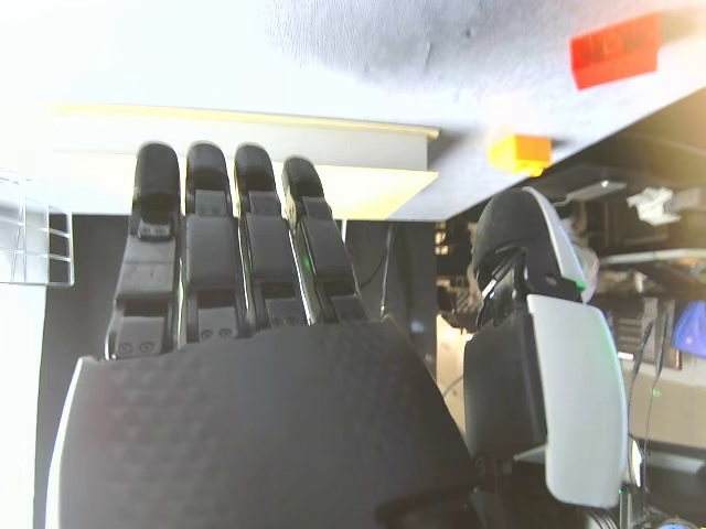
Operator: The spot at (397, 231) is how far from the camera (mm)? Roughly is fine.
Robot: Approximately 1011 mm
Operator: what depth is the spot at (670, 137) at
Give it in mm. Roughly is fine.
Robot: Approximately 636 mm
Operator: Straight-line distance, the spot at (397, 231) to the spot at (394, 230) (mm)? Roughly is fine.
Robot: Approximately 12 mm
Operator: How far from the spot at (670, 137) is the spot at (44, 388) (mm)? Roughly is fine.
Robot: Approximately 1205 mm
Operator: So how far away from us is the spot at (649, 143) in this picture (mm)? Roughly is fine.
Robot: Approximately 683 mm
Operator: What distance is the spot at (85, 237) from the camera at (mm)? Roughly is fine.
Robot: Approximately 605 mm
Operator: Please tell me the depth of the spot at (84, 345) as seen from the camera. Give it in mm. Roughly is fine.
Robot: Approximately 592 mm
